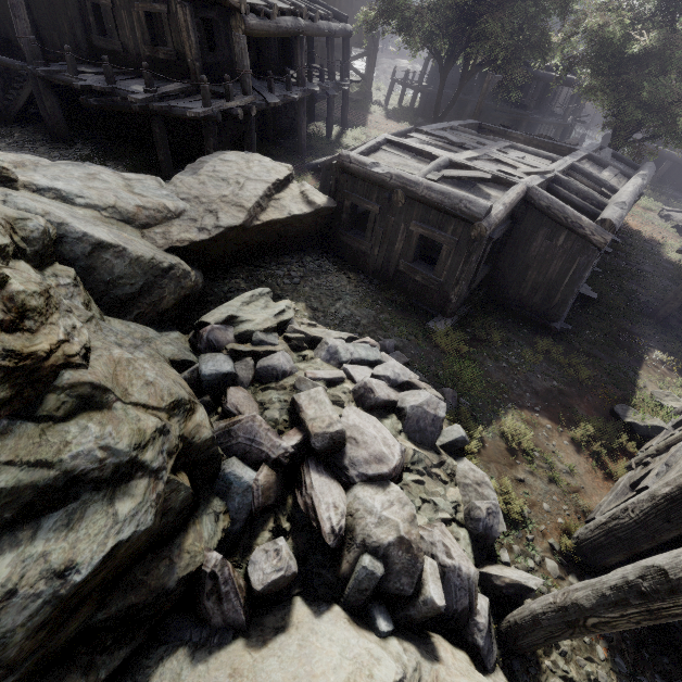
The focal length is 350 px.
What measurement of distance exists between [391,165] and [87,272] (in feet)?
26.1

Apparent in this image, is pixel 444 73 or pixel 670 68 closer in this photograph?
pixel 670 68

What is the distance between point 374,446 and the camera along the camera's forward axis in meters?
5.02

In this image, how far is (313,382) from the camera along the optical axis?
5963mm

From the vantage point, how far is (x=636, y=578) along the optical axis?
3161 mm

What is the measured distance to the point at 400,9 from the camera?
17.8 m

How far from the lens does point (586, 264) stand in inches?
353

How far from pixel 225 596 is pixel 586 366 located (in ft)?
32.6

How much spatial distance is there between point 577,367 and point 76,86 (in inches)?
683

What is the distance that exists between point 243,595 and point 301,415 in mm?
2220

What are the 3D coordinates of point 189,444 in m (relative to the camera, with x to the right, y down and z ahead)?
(-1.71, 1.17, 3.93)

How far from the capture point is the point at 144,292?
661 centimetres

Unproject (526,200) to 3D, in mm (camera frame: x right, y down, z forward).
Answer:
(4892, -3717, 9166)

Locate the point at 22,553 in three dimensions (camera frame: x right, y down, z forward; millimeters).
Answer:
(-2268, 1510, 2478)

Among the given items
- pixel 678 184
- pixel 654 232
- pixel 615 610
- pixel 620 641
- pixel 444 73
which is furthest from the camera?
pixel 678 184

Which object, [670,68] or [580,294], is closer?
[580,294]

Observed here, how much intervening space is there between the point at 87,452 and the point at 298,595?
2976 millimetres

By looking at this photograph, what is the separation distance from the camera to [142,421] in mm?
3286

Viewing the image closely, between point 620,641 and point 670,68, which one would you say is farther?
point 670,68

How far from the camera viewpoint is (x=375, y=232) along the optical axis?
10005 millimetres

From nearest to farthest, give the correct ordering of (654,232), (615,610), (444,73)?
(615,610) < (654,232) < (444,73)

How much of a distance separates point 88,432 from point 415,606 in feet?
13.0

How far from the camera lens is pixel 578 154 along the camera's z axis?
12.5m
